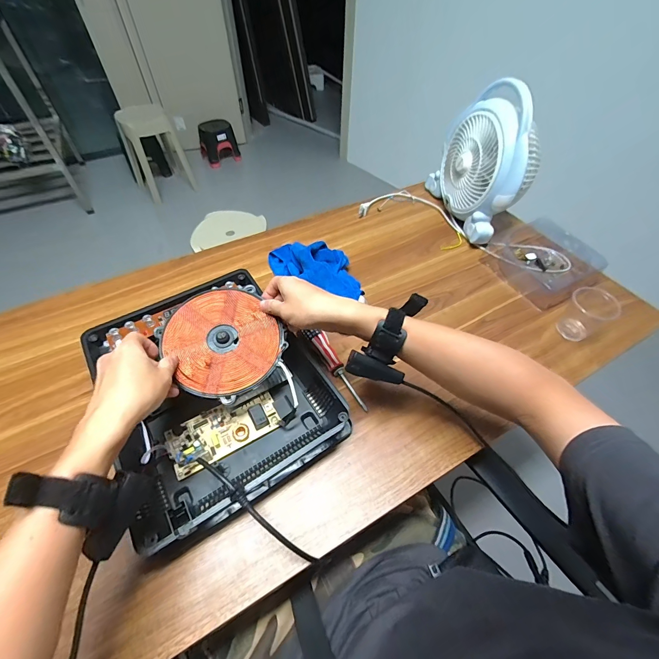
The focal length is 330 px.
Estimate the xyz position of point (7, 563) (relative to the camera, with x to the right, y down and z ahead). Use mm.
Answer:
(-209, 152, 216)

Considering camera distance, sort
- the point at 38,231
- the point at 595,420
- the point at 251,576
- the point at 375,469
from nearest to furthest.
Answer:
the point at 595,420 → the point at 251,576 → the point at 375,469 → the point at 38,231

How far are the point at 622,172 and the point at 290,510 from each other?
2.762 feet

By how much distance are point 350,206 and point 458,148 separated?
0.266 metres

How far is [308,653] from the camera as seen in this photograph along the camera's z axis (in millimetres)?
399

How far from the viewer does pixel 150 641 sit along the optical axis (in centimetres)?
34.0

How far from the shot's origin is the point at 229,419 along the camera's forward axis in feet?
1.493

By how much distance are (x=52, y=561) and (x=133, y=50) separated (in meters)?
2.852

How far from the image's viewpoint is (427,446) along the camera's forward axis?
1.526ft

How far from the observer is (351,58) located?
6.980 ft

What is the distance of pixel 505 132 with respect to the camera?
2.049 feet

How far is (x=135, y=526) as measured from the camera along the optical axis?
0.351 m

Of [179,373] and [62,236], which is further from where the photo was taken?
[62,236]

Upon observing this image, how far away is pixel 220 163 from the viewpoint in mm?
2407

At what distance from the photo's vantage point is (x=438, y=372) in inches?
15.01

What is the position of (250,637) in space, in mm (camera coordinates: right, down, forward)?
(-107, 417, 450)

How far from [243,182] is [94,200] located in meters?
0.919

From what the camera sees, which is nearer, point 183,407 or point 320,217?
point 183,407

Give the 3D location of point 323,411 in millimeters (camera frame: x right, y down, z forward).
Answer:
(-9, 116, 471)

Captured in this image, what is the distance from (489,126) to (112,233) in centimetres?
218.0

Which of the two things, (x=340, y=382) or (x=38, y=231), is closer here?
(x=340, y=382)

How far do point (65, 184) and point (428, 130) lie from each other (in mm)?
2039

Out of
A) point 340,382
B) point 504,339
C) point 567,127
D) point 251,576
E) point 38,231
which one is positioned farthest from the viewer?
point 38,231
